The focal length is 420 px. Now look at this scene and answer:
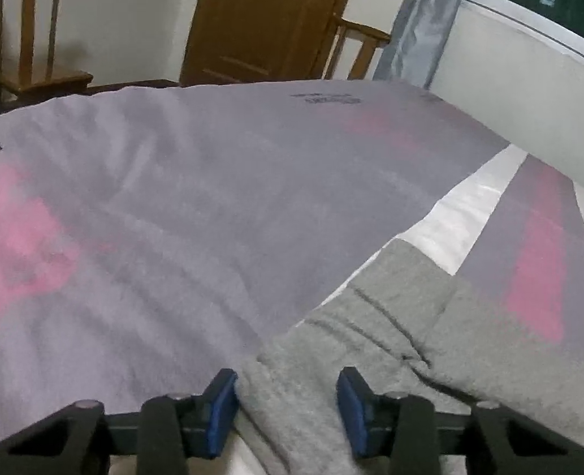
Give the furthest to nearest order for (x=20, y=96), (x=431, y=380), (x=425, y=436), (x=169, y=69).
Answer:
1. (x=169, y=69)
2. (x=20, y=96)
3. (x=431, y=380)
4. (x=425, y=436)

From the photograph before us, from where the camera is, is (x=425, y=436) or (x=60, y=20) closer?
(x=425, y=436)

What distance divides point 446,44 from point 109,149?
1512mm

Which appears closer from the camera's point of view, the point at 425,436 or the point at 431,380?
the point at 425,436

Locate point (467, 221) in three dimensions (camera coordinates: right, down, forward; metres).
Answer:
(0.171, -0.018, 0.388)

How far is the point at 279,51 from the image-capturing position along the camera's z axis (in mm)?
1732

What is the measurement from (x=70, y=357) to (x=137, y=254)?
2.89 inches

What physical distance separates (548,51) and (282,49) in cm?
109.0

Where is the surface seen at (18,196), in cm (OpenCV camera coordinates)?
(-16.3, -2.9, 21.5)

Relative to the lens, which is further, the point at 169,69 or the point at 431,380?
the point at 169,69

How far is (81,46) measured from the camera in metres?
1.57

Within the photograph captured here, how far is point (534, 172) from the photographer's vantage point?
0.77m

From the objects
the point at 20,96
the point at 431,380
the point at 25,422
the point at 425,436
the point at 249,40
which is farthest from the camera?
the point at 249,40

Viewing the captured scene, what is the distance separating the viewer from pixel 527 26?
1269 millimetres

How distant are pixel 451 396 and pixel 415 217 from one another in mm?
214

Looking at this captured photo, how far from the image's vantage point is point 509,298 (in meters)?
0.29

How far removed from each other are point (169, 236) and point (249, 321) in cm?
7.1

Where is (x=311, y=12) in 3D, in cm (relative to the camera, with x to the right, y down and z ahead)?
(8.3, -95.1, 159.8)

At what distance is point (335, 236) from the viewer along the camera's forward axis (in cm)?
28.1

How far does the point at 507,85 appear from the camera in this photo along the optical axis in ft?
4.46

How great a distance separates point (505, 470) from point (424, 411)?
0.03m

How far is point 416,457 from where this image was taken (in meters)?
0.07

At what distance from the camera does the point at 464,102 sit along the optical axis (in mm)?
1465
